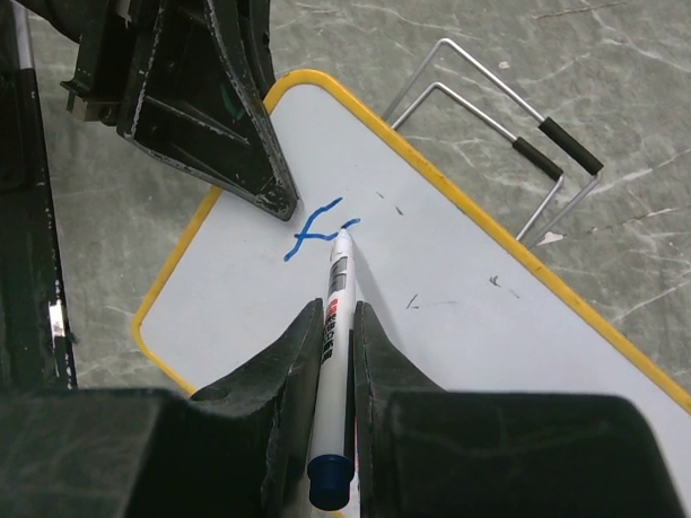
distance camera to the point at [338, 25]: 43 centimetres
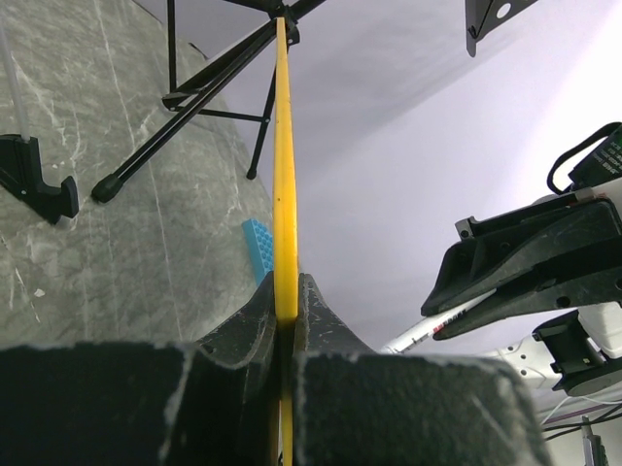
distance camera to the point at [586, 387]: 50 centimetres
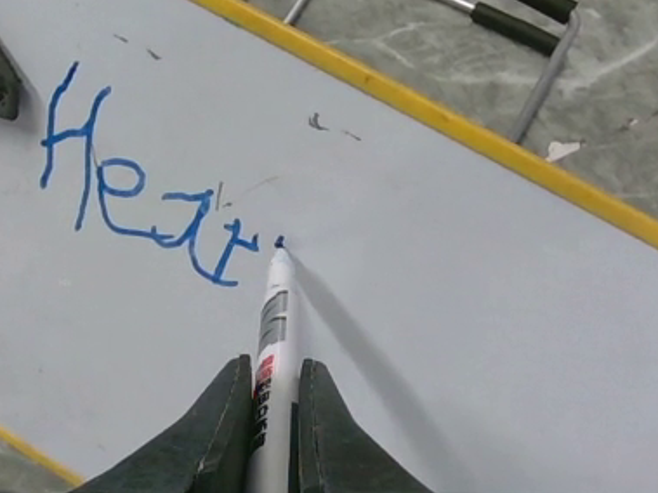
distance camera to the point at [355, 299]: 21 centimetres
